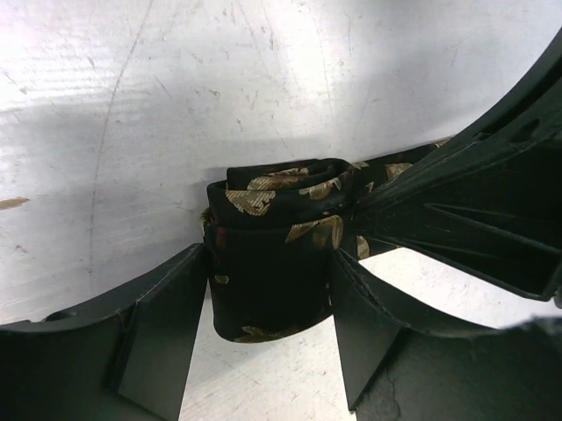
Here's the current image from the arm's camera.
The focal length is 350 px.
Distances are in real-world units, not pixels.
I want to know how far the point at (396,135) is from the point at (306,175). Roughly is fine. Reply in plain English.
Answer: Roughly 10 cm in a straight line.
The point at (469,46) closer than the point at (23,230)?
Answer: no
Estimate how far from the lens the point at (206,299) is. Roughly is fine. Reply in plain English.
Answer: Its depth is about 17 cm.
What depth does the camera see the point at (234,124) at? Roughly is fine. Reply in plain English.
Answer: It's about 16 cm away.
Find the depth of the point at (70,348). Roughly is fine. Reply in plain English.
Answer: Somewhere near 5 cm.
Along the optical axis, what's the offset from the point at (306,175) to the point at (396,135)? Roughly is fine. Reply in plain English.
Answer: Around 8 cm deeper.
